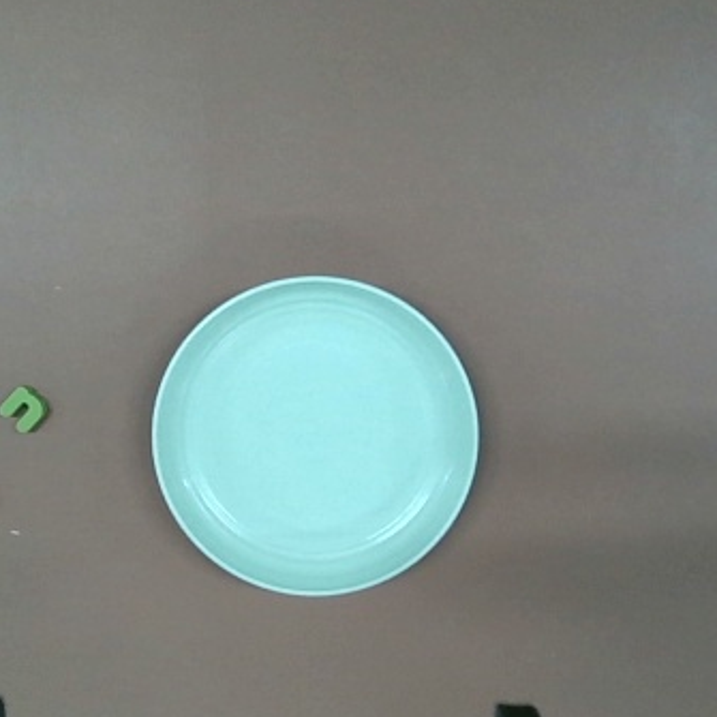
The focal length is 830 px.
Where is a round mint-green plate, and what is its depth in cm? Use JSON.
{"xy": [313, 412], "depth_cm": 52.1}
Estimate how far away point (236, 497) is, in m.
0.529
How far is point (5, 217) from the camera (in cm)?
50.8
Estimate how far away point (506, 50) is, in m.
0.486
